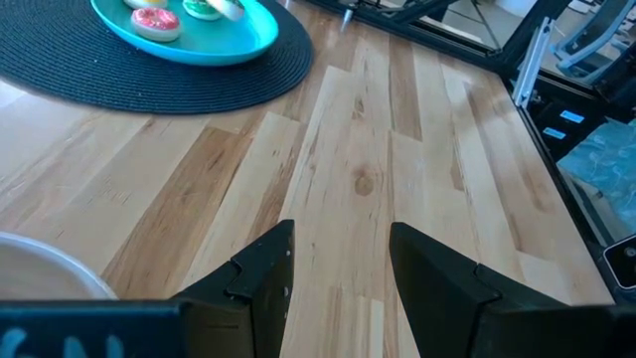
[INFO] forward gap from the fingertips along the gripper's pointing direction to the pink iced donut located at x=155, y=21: 287 mm.
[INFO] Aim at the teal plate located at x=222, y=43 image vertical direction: Up.
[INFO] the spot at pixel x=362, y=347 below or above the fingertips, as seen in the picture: Below.
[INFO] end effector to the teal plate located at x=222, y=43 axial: 323 mm.
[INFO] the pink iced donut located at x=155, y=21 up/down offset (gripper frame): Up 101 mm.
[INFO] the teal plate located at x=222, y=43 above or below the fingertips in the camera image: Above.
